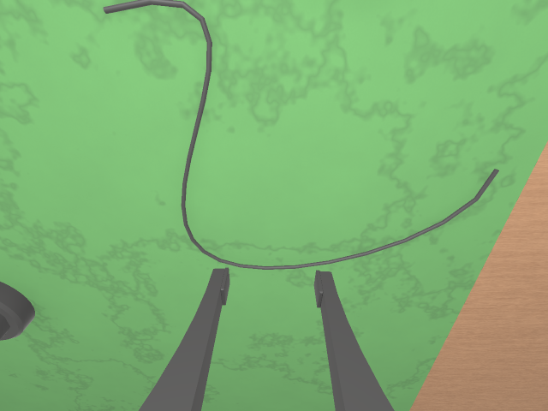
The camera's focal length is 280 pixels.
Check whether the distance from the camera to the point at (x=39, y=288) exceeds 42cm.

No

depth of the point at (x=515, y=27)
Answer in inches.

6.1in

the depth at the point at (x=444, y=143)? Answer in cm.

19.2cm

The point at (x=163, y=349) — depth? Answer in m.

0.351m

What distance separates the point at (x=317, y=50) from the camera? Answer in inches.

6.4in

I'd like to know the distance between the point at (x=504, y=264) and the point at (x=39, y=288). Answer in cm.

182.3cm

